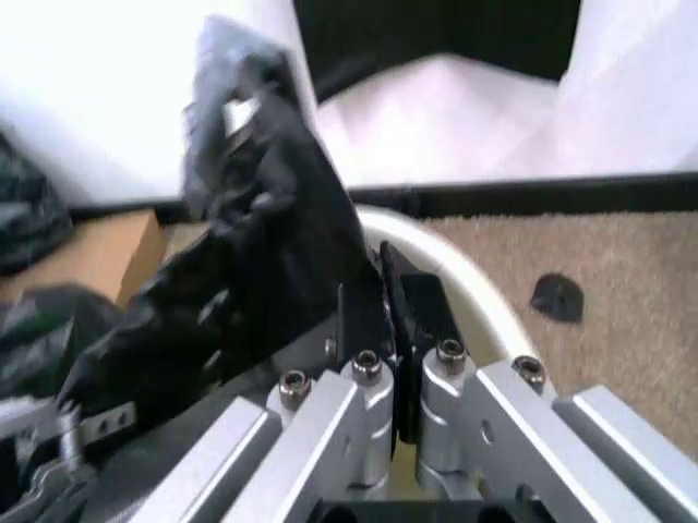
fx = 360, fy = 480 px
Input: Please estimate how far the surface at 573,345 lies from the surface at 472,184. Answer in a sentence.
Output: A straight line from the surface at 573,345 to the surface at 472,184 would be 21.8 cm long.
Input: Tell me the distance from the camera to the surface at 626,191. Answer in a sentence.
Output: The surface at 626,191 sits 49.3 cm from the camera.
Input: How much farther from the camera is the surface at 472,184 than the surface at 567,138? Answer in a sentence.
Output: Along the optical axis, the surface at 472,184 lies beyond the surface at 567,138 by 7.5 cm.
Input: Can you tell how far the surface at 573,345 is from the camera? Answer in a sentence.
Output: From the viewpoint of this photo, the surface at 573,345 is 43.5 cm away.
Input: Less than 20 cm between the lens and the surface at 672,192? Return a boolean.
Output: false
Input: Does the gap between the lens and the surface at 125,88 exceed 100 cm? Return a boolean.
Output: false
